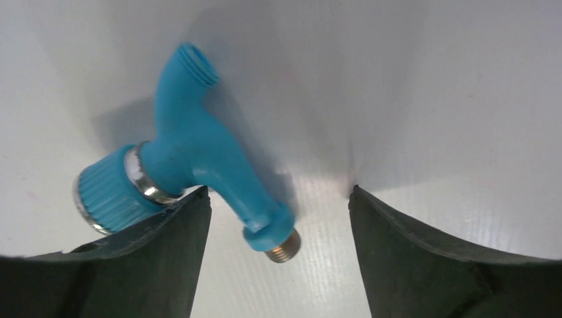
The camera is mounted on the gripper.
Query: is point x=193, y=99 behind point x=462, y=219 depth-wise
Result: no
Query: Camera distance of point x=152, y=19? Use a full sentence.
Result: The camera is separated from point x=152, y=19 by 118 millimetres.
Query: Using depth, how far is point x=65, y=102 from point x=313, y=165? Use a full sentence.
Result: Between point x=65, y=102 and point x=313, y=165, the distance is 125 millimetres.
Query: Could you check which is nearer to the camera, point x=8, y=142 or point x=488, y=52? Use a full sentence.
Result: Of point x=8, y=142 and point x=488, y=52, the camera is closer to point x=488, y=52.
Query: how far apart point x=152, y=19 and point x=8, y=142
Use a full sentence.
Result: distance from point x=152, y=19 to point x=8, y=142 is roughly 106 millimetres
